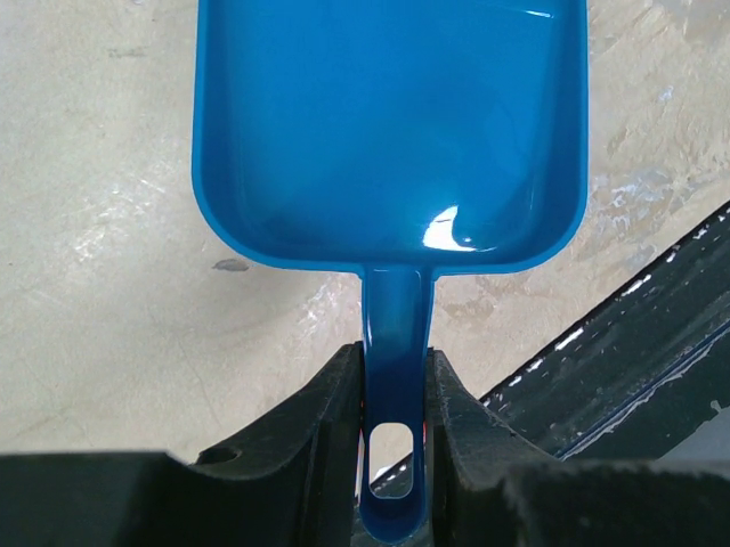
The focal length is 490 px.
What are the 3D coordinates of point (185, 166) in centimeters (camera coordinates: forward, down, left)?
(21.2, -4.4, 7.3)

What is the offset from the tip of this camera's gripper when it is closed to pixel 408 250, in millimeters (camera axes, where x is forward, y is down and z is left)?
(2, -33, -5)

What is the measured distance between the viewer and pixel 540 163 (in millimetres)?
151

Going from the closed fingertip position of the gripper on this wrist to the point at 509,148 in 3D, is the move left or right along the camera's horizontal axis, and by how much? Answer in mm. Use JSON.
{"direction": "right", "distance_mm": 37}

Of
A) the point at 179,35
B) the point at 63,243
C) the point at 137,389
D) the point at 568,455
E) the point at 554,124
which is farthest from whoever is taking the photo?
the point at 568,455

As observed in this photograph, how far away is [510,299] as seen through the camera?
24.5cm

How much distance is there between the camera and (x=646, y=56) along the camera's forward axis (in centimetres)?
21.1

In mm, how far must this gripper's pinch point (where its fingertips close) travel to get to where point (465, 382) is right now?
124

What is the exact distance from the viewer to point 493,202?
0.498 feet

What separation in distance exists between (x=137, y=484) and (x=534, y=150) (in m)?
0.144

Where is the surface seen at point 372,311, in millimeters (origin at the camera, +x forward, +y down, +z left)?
(137, 11, -3)

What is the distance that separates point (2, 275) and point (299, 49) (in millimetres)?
161

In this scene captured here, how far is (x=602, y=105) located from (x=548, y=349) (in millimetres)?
126

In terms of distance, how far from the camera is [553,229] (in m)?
0.145

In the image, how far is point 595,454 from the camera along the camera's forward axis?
274mm

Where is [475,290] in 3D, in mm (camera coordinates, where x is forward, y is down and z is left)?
(242, 8, -56)

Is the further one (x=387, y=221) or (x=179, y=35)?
(x=179, y=35)

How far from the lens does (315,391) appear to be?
4.21 inches

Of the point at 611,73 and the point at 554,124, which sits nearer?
the point at 554,124

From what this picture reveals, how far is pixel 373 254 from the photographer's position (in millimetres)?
150

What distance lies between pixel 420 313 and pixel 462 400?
0.135ft

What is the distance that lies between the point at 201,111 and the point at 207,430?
0.169m

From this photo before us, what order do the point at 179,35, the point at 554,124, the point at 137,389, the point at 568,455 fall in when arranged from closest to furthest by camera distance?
the point at 554,124, the point at 179,35, the point at 137,389, the point at 568,455

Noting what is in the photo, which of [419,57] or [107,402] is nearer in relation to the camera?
[419,57]

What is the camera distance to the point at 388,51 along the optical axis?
15.2cm

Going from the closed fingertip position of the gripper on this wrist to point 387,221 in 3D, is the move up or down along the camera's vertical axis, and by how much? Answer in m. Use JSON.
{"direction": "up", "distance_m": 0.042}

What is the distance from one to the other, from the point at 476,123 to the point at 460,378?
0.149m
